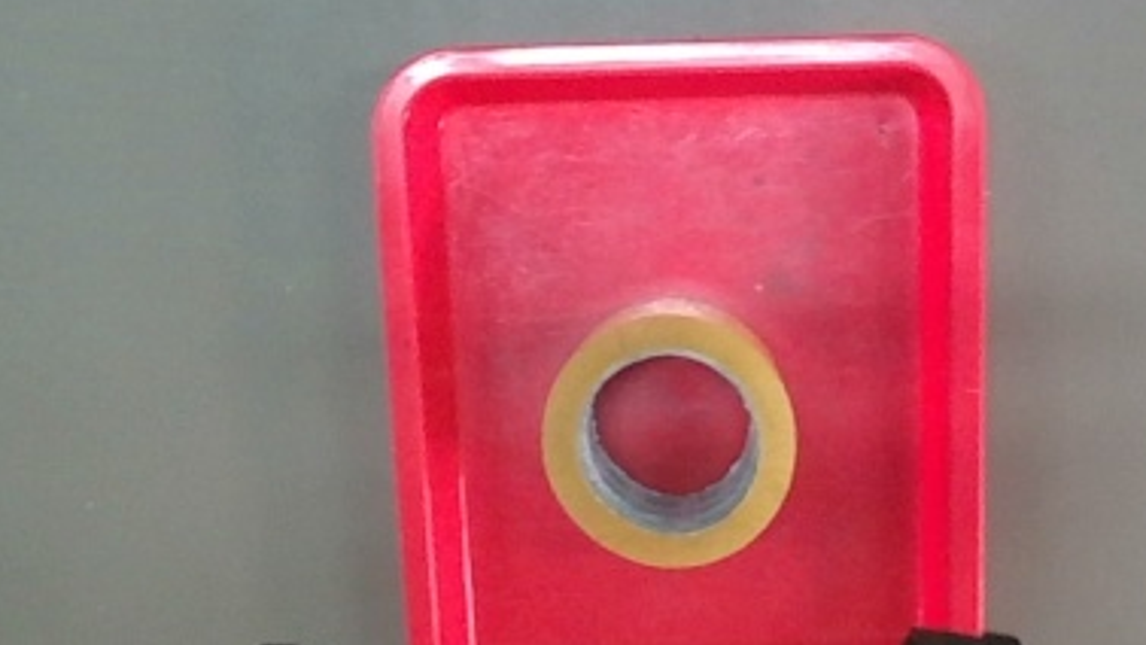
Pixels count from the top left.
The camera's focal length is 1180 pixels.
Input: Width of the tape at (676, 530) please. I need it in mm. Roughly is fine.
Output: roughly 109 mm
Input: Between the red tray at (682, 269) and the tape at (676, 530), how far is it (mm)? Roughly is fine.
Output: roughly 119 mm
